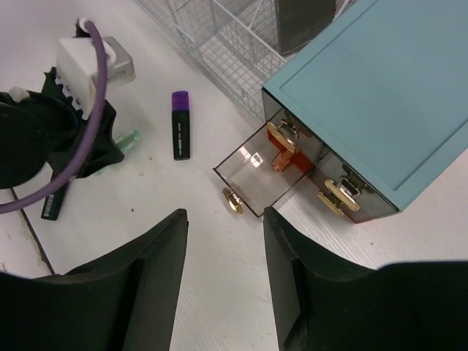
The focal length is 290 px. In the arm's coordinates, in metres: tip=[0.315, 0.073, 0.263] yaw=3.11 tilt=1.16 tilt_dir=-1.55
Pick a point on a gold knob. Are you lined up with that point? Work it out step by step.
Gold knob: pixel (235, 201)
Going straight down, the gripper lands at: (253, 243)
Gap right in the image ≈ -0.019 m
Gap up in the image ≈ 0.048 m
Image right, in the arm's axes = (cos(yaw), sin(yaw)) = (cos(3.11), sin(3.11)) = (-1.000, 0.032)
Image up, in the arm's axes = (-sin(yaw), cos(yaw)) = (-0.032, -1.000)
Move = gap right × image right + gap up × image up = -0.019 × (-1.000, 0.032) + 0.048 × (-0.032, -1.000) = (0.017, -0.049) m
Target = tip + move = (0.315, 0.073) + (0.017, -0.049) = (0.332, 0.024) m
Length of the move = √(0.017² + (-0.049)²) = 0.052 m
Lined up (within 0.02 m)? 0.052 ≥ 0.02, so no
